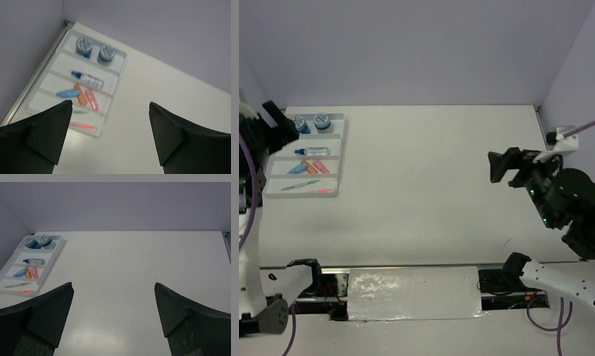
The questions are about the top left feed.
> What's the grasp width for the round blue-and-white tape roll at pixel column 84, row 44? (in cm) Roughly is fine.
Approximately 6 cm.
